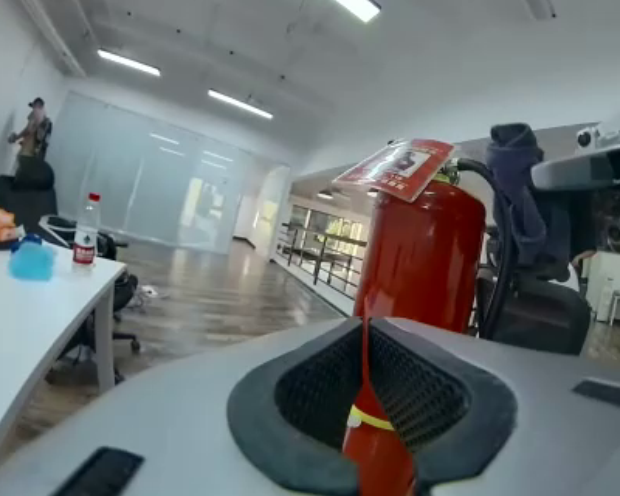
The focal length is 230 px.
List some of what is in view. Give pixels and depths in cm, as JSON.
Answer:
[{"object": "extinguisher", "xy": [416, 251], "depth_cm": 20.7}]

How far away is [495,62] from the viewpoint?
1.43 m

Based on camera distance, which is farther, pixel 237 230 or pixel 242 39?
pixel 237 230

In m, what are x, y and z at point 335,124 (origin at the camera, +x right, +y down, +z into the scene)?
(0.441, -2.463, 4.277)

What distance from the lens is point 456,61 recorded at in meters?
1.85

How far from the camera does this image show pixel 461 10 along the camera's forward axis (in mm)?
1385

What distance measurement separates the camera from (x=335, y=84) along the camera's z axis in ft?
12.39

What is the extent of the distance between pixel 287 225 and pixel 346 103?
9.738ft

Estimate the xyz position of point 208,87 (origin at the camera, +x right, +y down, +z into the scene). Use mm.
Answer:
(-2451, -3433, 4478)

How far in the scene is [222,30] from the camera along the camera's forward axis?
2.94 meters

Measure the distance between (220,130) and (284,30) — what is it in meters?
2.74

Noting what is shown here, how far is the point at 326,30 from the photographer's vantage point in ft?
8.18

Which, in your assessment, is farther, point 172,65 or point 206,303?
point 172,65

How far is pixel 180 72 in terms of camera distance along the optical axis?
414.7cm

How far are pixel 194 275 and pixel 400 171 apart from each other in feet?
12.21

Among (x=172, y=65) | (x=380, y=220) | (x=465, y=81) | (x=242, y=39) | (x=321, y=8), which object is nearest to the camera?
(x=380, y=220)

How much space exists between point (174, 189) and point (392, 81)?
4.69m

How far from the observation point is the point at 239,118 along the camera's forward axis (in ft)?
16.21
